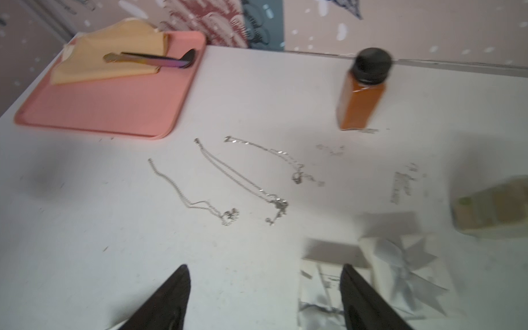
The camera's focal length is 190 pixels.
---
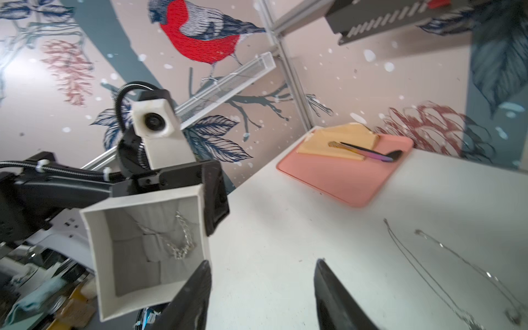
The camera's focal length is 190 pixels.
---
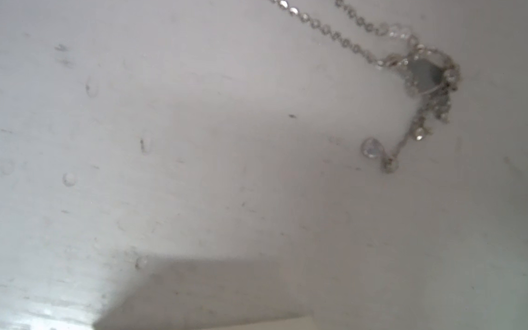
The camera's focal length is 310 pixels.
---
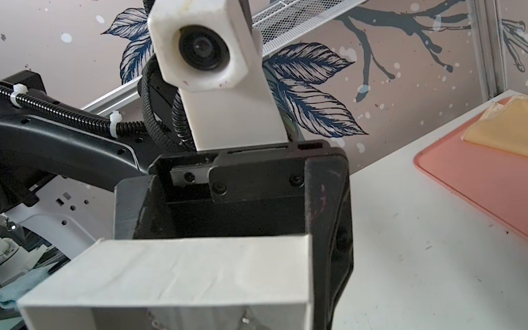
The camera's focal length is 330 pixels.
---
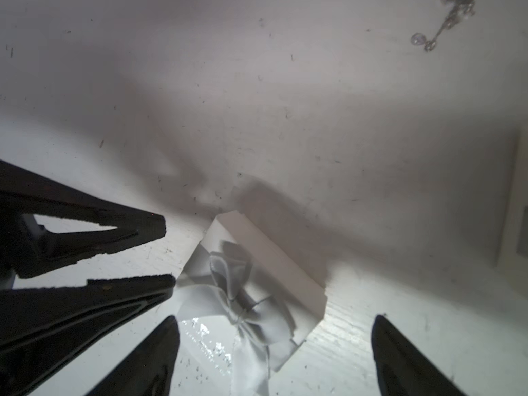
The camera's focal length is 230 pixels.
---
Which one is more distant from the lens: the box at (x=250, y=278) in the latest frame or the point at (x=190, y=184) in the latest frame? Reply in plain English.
Measured from the camera, the farther of the box at (x=250, y=278) in the latest frame and the point at (x=190, y=184) in the latest frame is the point at (x=190, y=184) in the latest frame.
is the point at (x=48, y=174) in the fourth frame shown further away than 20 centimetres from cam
Yes
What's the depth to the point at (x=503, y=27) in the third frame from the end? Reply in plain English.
The camera is separated from the point at (x=503, y=27) in the third frame from the end by 10.2 centimetres.
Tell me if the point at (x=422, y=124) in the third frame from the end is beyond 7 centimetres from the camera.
Yes
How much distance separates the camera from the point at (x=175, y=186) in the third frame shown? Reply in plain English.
The point at (x=175, y=186) in the third frame shown is at a depth of 9.4 centimetres.
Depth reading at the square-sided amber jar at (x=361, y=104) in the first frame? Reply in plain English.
Along the camera's viewing axis, the square-sided amber jar at (x=361, y=104) in the first frame is 25.2 centimetres out.
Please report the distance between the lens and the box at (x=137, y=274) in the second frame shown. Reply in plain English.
The depth of the box at (x=137, y=274) in the second frame shown is 14.2 centimetres.
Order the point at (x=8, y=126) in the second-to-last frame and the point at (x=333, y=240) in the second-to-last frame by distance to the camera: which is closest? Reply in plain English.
Between the point at (x=8, y=126) in the second-to-last frame and the point at (x=333, y=240) in the second-to-last frame, the lens is nearest to the point at (x=333, y=240) in the second-to-last frame.
